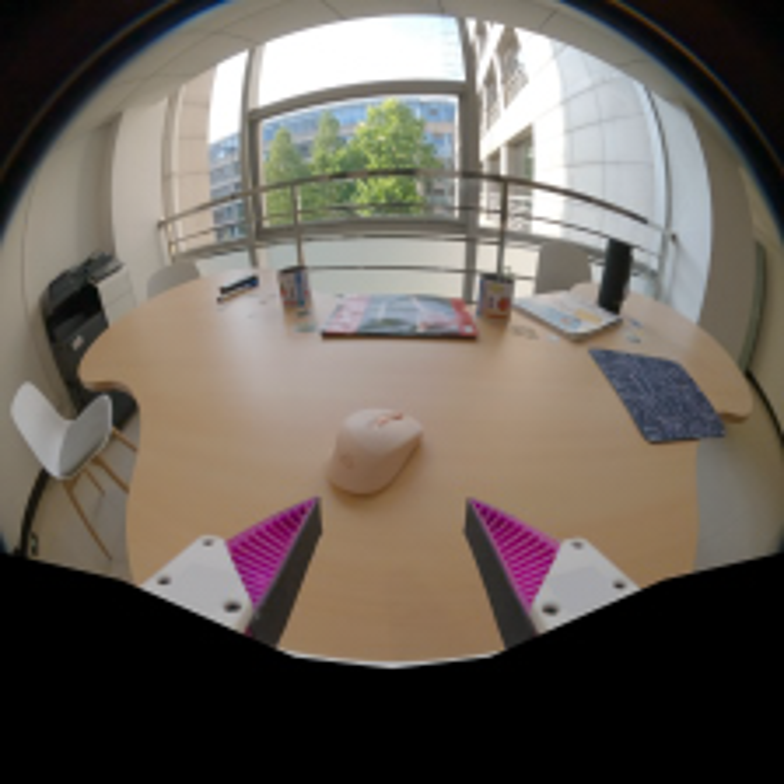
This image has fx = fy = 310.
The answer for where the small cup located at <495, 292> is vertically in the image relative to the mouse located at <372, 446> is up.
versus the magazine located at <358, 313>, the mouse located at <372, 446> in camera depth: closer
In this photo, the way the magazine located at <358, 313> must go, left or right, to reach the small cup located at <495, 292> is right.
